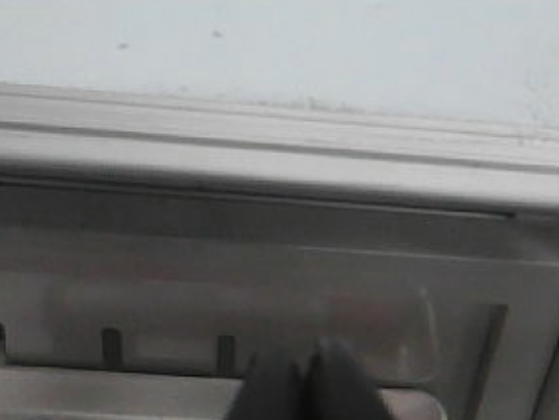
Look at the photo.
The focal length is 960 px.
In the depth comparison of the point at [250, 214] and the point at [136, 146], the closer one is the point at [136, 146].
The point at [552, 252] lies at roughly 28.5 centimetres from the camera.
Taking depth into account, the point at [250, 214] and the point at [552, 252] are 9.1 centimetres apart.
